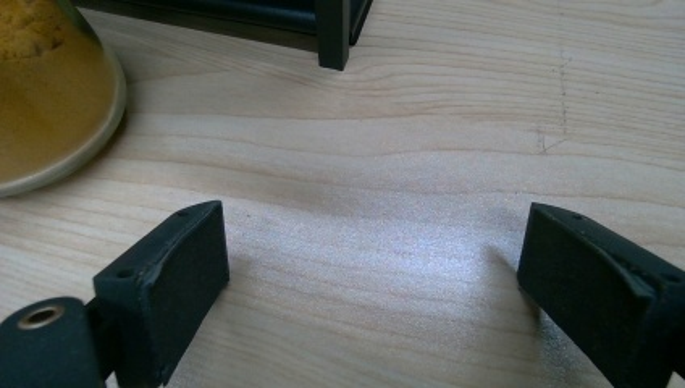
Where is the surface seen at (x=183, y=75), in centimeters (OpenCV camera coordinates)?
(-8.1, -6.1, 17.9)

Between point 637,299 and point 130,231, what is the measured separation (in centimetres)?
16.4

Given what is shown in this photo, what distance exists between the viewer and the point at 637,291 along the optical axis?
6.2 cm

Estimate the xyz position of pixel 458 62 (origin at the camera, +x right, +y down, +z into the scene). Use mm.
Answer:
(59, -67, 177)

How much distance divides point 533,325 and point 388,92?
0.380 feet

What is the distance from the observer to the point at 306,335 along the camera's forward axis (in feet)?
0.417

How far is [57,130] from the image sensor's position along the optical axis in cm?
14.0

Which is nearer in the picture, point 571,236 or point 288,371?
point 571,236

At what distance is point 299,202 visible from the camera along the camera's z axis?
149 mm

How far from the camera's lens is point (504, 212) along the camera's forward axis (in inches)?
5.64

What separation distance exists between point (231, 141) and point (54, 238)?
0.083 m

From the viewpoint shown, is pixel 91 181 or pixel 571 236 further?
pixel 91 181

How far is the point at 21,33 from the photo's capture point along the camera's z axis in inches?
4.72

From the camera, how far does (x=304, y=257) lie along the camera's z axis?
0.455 ft

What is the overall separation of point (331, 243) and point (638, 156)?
0.455 feet

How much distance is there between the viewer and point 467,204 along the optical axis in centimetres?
14.5

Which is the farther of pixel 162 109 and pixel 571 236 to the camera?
pixel 162 109
